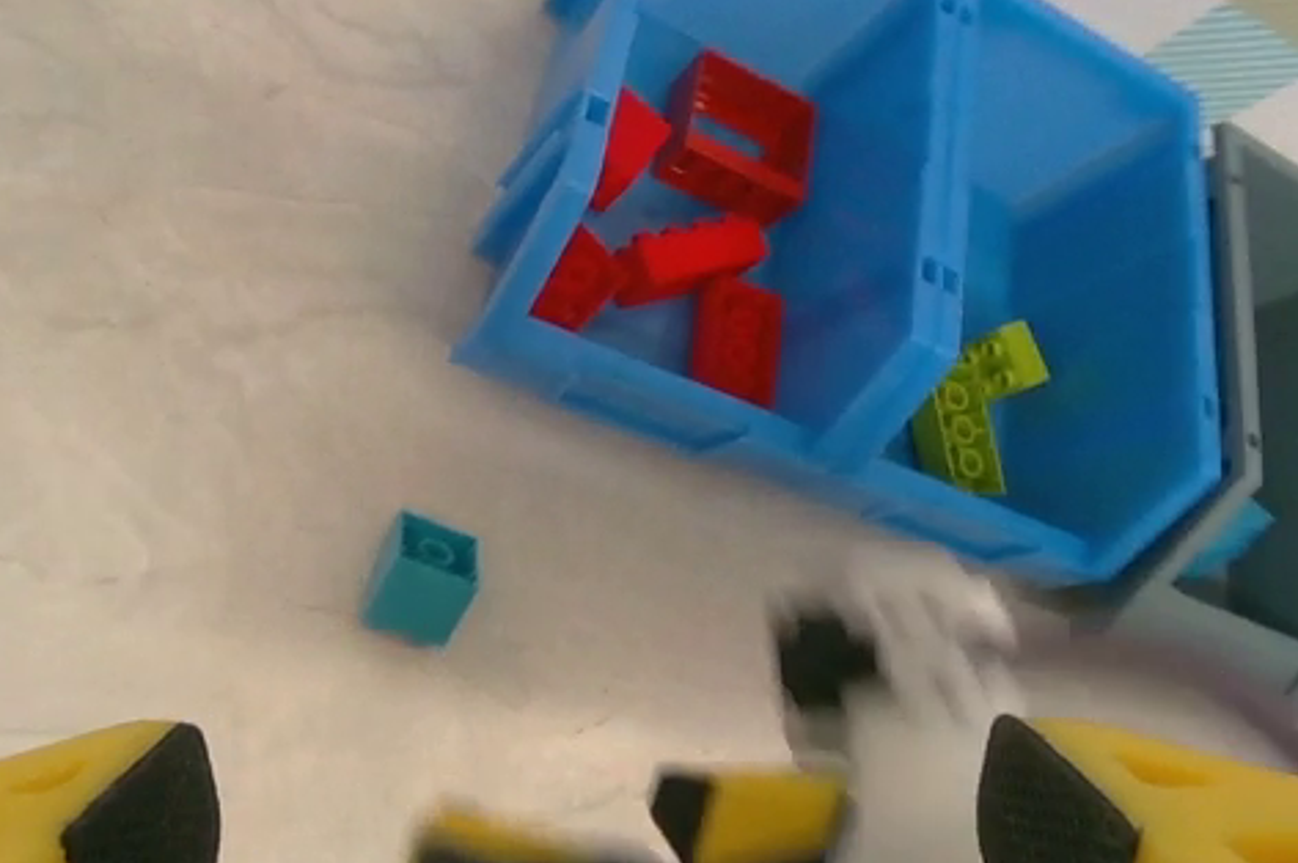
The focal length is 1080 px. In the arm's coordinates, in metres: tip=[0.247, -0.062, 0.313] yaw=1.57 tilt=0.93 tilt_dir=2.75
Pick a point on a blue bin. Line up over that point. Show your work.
Blue bin: at (936, 177)
Where the gripper would land: (169, 794)
Offset right in the image ≈ 0.239 m
Offset up in the image ≈ 0.222 m
Image right, in the arm's axes = (cos(yaw), sin(yaw)) = (cos(1.57), sin(1.57)) = (0.001, 1.000)
Image up, in the arm's axes = (-sin(yaw), cos(yaw)) = (-1.000, 0.001)
Move = offset right × image right + offset up × image up = 0.239 × (0.001, 1.000) + 0.222 × (-1.000, 0.001) = (-0.222, 0.239) m
Goal = tip + move = (0.247, -0.062) + (-0.222, 0.239) = (0.025, 0.177) m
Distance to move = √((-0.222)² + 0.239²) = 0.326 m
Already lined up (within 0.02 m)? 0.326 ≥ 0.02, so no
